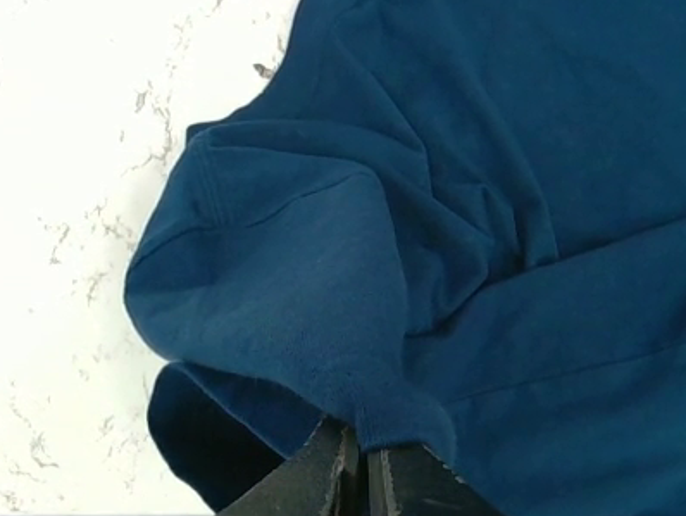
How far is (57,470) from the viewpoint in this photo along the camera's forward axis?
360mm

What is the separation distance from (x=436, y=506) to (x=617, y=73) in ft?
1.035

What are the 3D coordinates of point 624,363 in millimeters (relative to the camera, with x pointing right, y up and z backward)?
(133, -49, -309)

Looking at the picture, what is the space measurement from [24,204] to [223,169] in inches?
5.43

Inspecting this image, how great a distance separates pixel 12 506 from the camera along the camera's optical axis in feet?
1.185

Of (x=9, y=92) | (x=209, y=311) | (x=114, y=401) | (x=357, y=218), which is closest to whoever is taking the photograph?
(x=209, y=311)

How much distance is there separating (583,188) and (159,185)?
22.2 centimetres

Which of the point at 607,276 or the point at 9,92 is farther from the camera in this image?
the point at 9,92

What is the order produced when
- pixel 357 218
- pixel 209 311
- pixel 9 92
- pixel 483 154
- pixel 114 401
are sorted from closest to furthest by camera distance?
1. pixel 209 311
2. pixel 357 218
3. pixel 483 154
4. pixel 114 401
5. pixel 9 92

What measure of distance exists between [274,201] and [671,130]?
0.200m

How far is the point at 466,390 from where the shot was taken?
0.319m

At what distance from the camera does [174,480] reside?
35.1 cm

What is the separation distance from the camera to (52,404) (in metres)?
0.366

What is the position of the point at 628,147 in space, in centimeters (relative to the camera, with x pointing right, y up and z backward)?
(14.3, 5.5, -33.7)

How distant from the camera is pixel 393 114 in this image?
13.45 inches

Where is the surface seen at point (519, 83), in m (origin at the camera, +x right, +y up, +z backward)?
(0.089, 0.087, -0.345)

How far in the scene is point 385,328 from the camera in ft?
0.622

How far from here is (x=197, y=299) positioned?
281 millimetres

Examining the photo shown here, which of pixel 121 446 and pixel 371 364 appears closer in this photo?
pixel 371 364

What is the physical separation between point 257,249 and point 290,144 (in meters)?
0.063

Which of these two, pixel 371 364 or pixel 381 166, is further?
pixel 381 166

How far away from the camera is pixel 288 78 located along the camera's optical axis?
0.358 metres

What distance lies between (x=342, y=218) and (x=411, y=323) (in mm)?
72
